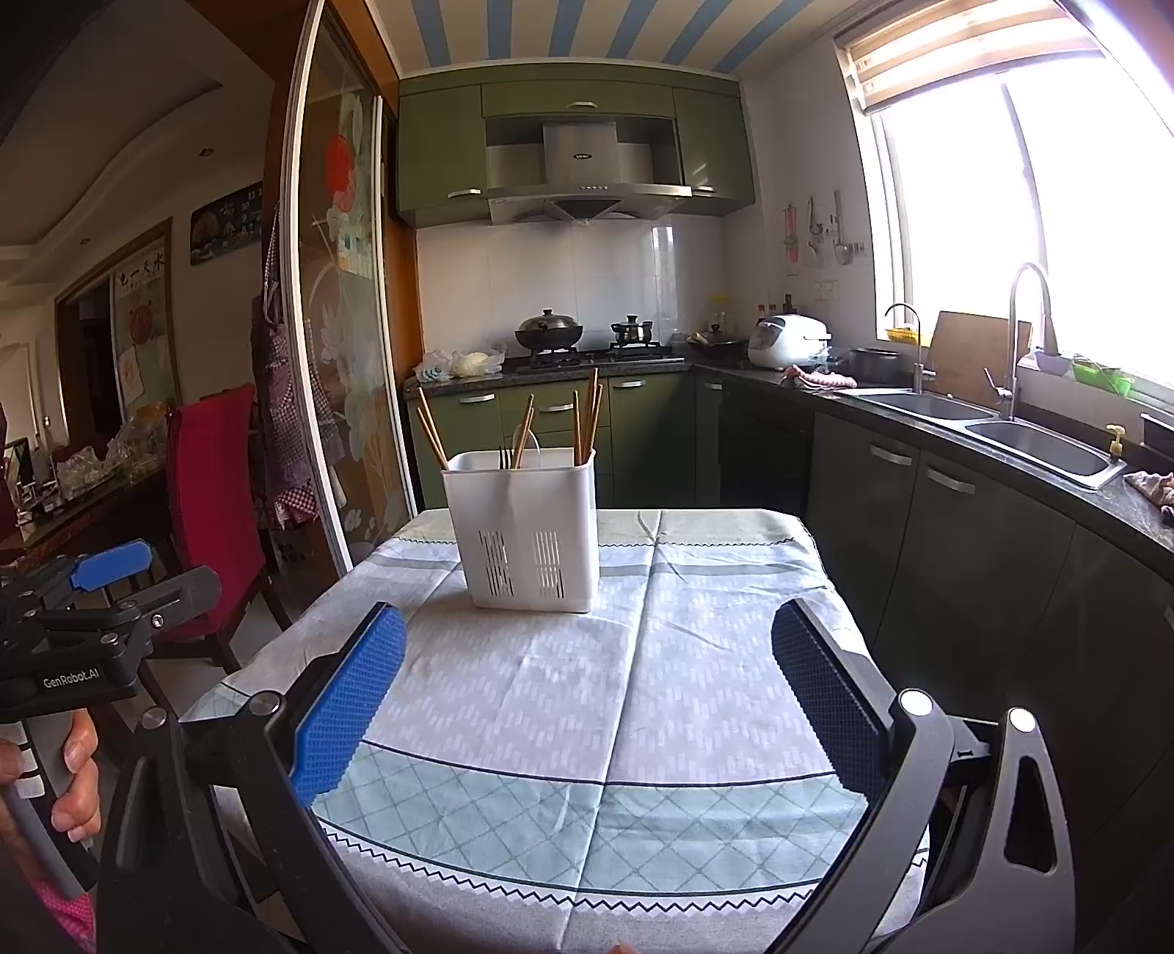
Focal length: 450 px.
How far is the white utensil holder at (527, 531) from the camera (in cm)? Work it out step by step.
Physical span ≈ 14.0 cm
Opposite edges: (456, 534), (596, 529)
Span in pixels = √((596 - 456)² + (534 - 529)²) = 140 px
Depth = focal length · physical span / span in pixels = 450 · 14.0 / 140 = 45.0 cm
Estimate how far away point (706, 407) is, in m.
1.851
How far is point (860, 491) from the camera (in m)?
0.962
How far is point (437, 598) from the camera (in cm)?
48.8
